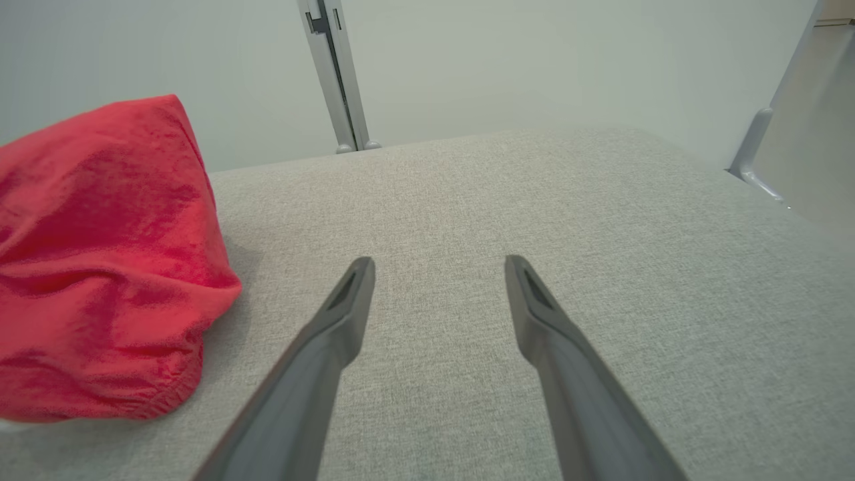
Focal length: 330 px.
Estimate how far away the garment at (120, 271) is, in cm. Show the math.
Actual size ≈ 16.7 cm
Opposite edges: (120, 102), (120, 416)
Size in pixels = 416 − 102 = 314 px
Distance from the camera = focal length × actual size / size in pixels = 330 × 16.7 / 314 = 17.6 cm
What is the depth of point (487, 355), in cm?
18.5
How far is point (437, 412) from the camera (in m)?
0.166
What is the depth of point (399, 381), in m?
0.178
